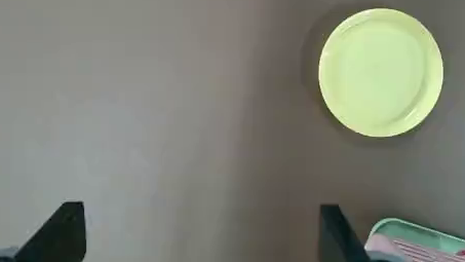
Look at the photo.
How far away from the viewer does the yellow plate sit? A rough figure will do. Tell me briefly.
The camera is 589 mm from the yellow plate.
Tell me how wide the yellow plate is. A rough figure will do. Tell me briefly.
I'd estimate 184 mm.
